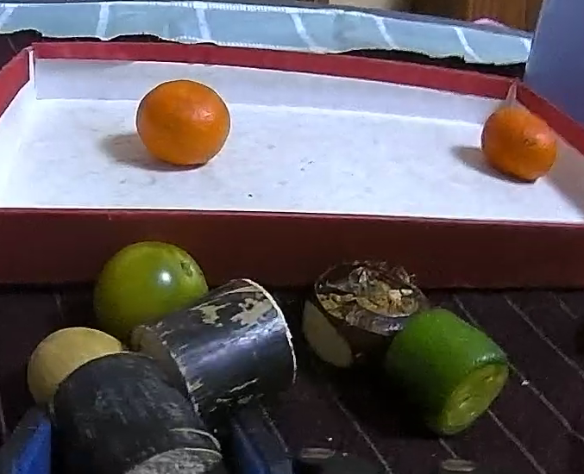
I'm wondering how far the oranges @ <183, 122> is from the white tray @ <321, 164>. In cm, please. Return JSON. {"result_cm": 7.5}
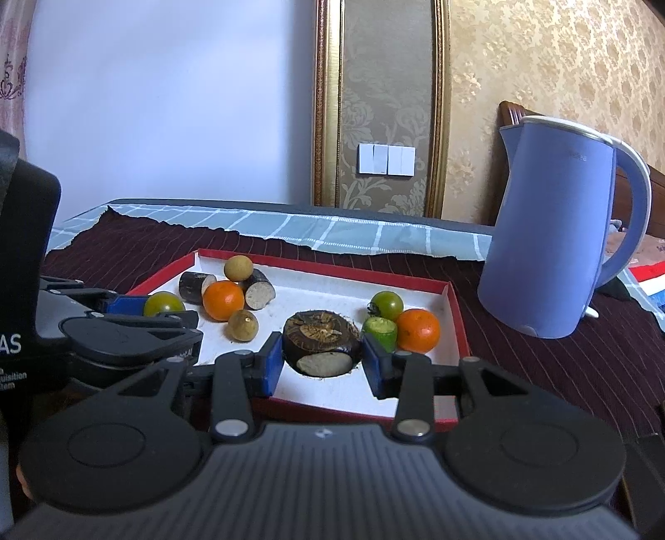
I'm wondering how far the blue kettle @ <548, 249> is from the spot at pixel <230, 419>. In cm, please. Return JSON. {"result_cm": 32.2}
